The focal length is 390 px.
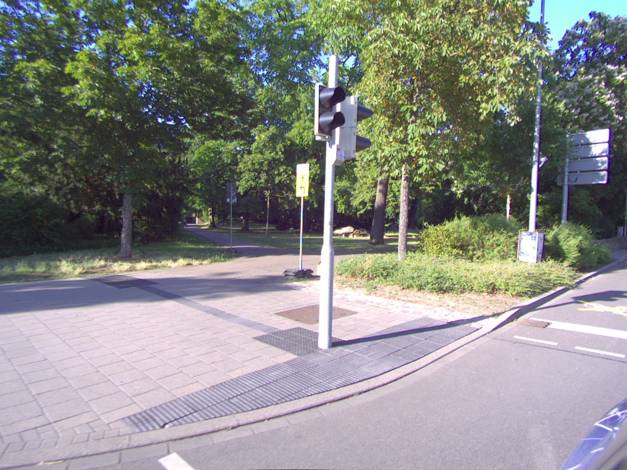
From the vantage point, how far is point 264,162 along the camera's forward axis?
101 ft

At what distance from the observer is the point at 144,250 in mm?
15629

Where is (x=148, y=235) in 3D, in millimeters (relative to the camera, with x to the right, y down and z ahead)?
(-9266, 2, 21446)

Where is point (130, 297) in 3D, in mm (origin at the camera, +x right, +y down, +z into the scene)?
(-3402, 1121, 7081)

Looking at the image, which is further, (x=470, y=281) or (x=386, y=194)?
(x=386, y=194)

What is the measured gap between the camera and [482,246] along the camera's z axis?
44.3 feet

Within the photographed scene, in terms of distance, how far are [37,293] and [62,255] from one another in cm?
645

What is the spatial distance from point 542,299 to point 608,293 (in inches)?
88.1

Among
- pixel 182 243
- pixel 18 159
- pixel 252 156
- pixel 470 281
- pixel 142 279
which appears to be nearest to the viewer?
pixel 470 281

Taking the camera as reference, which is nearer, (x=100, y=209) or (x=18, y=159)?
(x=18, y=159)

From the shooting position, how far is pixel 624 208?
32.9 metres

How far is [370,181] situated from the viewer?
32947mm

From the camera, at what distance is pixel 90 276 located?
386 inches

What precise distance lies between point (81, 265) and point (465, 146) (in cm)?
1260

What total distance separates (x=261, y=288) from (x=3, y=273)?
6720 millimetres

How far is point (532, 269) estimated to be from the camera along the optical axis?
9.23 meters

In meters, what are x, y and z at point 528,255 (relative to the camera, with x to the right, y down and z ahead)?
(6.39, 0.58, 11.92)

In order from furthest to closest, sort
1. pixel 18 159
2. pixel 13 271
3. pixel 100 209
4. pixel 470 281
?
1. pixel 100 209
2. pixel 18 159
3. pixel 13 271
4. pixel 470 281

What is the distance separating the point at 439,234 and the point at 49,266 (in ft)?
38.5

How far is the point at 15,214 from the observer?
13.1 m

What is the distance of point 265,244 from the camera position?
73.0ft

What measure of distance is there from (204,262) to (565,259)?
11708 millimetres

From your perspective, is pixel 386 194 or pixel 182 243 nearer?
pixel 182 243
